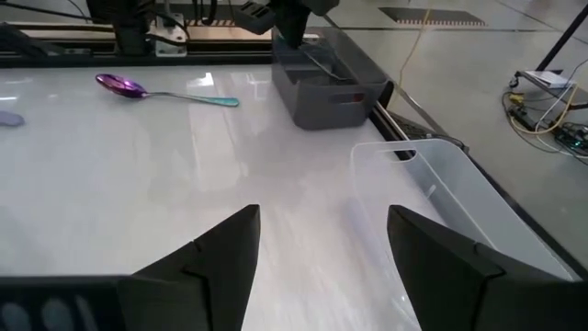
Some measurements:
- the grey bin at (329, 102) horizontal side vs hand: Right.
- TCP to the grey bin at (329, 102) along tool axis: 35.3 centimetres.
